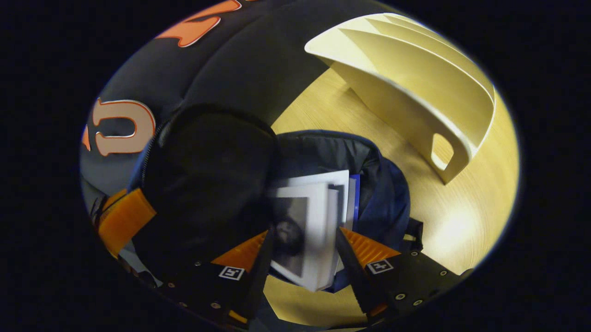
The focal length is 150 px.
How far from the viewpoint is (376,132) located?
0.226m

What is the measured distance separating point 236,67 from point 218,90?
0.079m

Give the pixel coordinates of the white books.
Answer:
(314, 226)

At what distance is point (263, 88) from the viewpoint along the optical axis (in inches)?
13.57

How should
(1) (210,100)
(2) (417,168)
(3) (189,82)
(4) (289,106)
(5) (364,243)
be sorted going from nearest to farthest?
(5) (364,243)
(2) (417,168)
(3) (189,82)
(1) (210,100)
(4) (289,106)

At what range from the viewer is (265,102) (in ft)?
1.279

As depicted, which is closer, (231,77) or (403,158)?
(403,158)

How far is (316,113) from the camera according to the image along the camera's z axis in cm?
35.2

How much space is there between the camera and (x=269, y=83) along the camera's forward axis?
33.8 cm

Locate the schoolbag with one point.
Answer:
(383, 198)

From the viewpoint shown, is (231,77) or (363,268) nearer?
(363,268)

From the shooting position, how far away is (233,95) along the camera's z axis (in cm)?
31.8

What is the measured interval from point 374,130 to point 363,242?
218 millimetres

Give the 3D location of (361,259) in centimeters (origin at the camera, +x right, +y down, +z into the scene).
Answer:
(4.0, 6.3, 6.9)

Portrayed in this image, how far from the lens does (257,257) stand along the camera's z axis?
7.9 centimetres

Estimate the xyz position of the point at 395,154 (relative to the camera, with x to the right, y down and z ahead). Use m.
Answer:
(0.158, -0.027, 0.196)

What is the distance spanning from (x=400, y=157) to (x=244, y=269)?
0.801 ft

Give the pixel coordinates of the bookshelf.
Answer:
(415, 92)

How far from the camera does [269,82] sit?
335 millimetres

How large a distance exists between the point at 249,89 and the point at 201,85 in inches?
5.16
